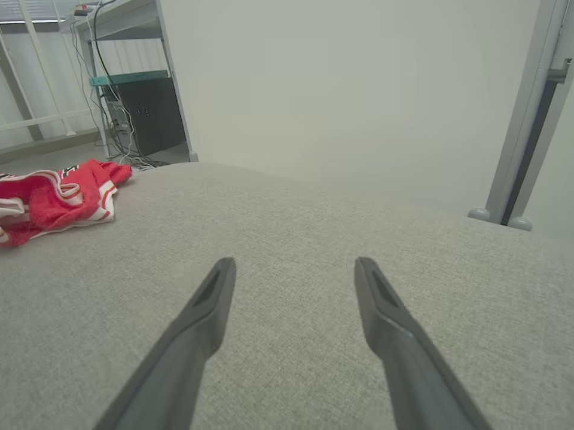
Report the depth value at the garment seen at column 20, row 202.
29.2 cm
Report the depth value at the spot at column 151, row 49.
286.2 cm
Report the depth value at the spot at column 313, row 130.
77.9 cm
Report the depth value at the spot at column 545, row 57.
45.7 cm
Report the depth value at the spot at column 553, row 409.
11.7 cm
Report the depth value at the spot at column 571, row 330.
15.5 cm
